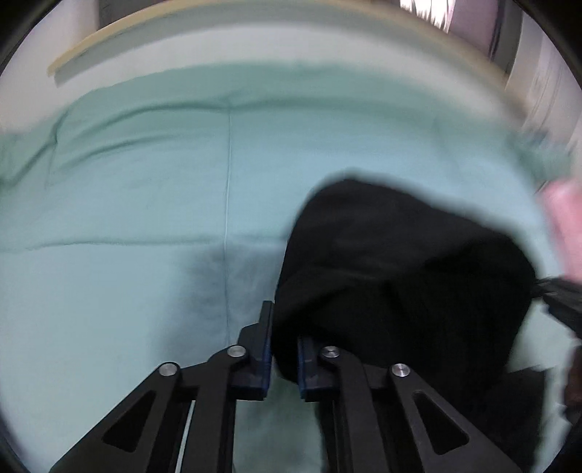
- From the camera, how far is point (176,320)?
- Its depth is about 130 mm.
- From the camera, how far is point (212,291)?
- Its depth is about 144 mm.
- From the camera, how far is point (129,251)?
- Its depth is about 146 mm.
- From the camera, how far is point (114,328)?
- Its depth is about 116 mm.
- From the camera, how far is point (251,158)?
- Its depth is about 210 mm.
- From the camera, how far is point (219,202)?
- Its depth is about 182 mm.
